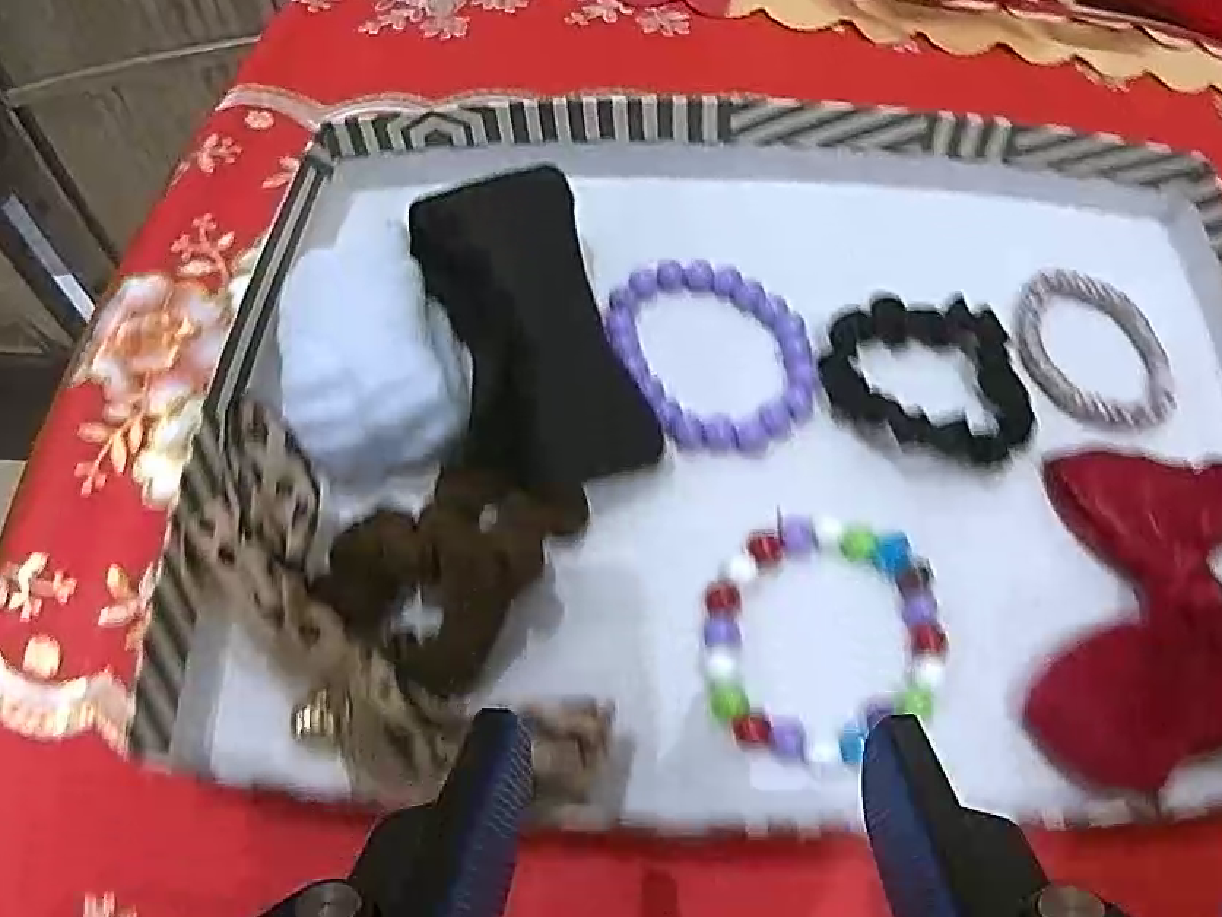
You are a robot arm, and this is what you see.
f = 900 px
Question: Is the black scrunchie at (886,319) too wide for gripper fingers that max out at 3 cm? (yes/no)
Answer: yes

Question: The black scrunchie at (886,319) is where the red bow has to end up. Which way does it move, left or right?
Answer: left

Question: quick one: in the image, would the black scrunchie at (886,319) go down or up to get to the brown scrunchie at (472,549)?
Answer: down

Question: In the image, should the red bow move up or down to reach the black scrunchie at (886,319)?
Answer: up

Question: left or right: which way does the brown scrunchie at (472,549) go to reach the black scrunchie at (886,319)?
Answer: right

